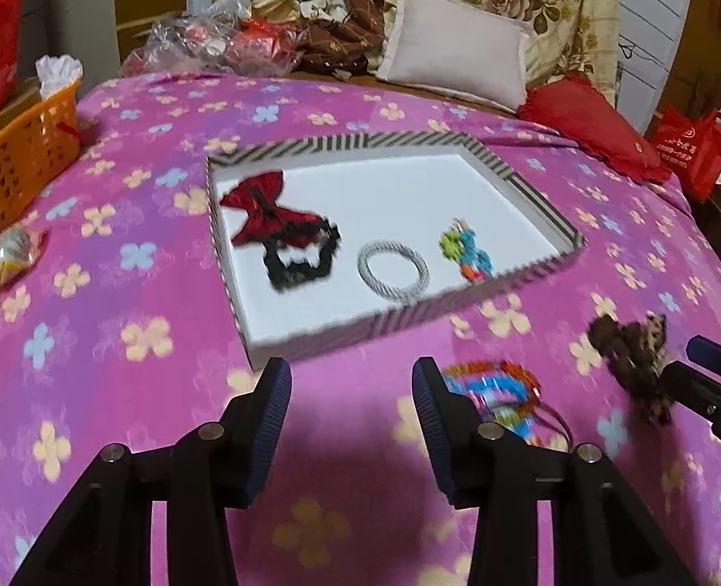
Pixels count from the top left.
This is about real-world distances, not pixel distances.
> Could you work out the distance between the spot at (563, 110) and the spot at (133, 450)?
roughly 0.949 m
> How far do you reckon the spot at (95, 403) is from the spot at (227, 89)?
Approximately 0.596 m.
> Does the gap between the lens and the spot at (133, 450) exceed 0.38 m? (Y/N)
N.
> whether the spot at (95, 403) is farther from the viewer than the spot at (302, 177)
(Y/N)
N.
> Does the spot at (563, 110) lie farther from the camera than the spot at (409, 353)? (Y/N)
Y.
